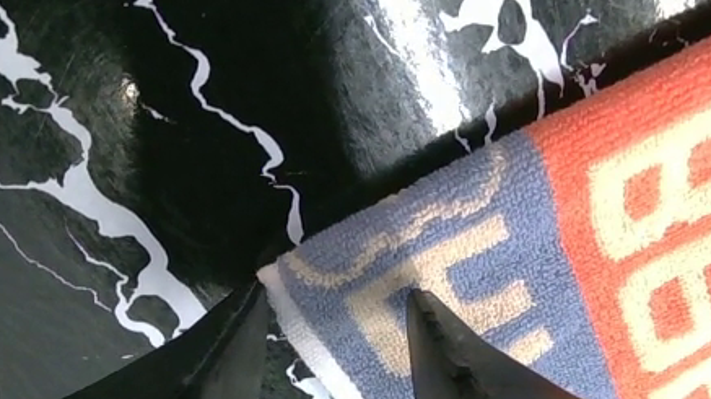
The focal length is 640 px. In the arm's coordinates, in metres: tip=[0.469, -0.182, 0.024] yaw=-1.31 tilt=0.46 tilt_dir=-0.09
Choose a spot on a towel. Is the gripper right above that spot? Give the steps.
Towel: at (654, 246)
Going straight down, the gripper lands at: (334, 299)
Gap right in the image: about 0.080 m
Gap up in the image: about 0.010 m
Image right, in the arm's axes = (cos(yaw), sin(yaw)) = (cos(-1.31), sin(-1.31)) = (0.258, -0.966)
Image up, in the arm's axes = (-sin(yaw), cos(yaw)) = (0.966, 0.258)
Move = gap right * image right + gap up * image up = 0.080 * (0.258, -0.966) + 0.010 * (0.966, 0.258) = (0.030, -0.075) m
New position = tip + move = (0.469, -0.182) + (0.030, -0.075) = (0.499, -0.257) m
Length of the move = sqrt(0.030^2 + (-0.075)^2) = 0.081 m
Lined up (within 0.02 m)? 0.081 >= 0.02, so no
